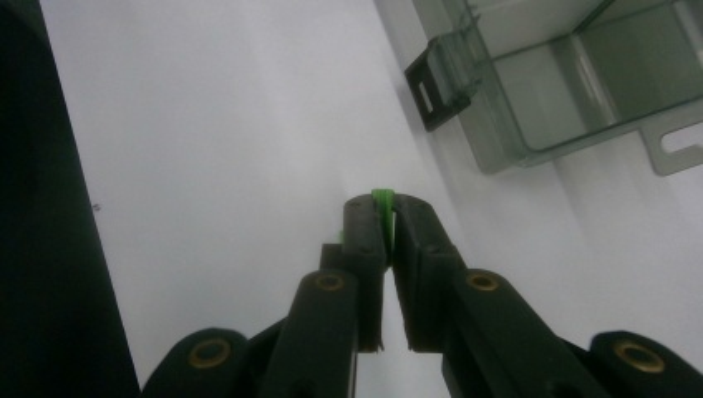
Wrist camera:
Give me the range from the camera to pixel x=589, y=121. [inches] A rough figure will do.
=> 6
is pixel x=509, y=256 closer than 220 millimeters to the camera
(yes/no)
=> Yes.
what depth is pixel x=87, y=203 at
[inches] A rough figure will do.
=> 6
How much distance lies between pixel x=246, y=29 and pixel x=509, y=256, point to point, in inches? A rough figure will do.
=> 6
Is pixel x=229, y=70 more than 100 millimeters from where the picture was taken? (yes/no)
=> Yes.
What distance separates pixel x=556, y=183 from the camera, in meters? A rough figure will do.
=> 0.15
